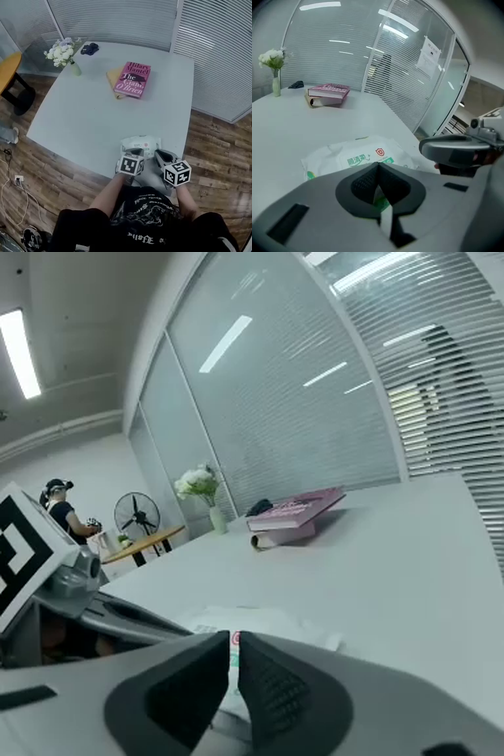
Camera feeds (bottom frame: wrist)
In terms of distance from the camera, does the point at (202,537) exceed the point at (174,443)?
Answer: No.
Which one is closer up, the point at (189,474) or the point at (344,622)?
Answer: The point at (344,622) is closer.
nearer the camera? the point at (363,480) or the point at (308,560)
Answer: the point at (308,560)
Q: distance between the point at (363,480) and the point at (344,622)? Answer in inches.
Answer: It's about 29.3 in.
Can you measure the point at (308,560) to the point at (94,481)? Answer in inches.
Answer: Somewhere around 143.7 in.
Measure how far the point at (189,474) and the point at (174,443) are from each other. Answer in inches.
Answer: My estimate is 52.2 in.
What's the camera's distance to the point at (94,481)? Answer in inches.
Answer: It's roughly 108.1 in from the lens.
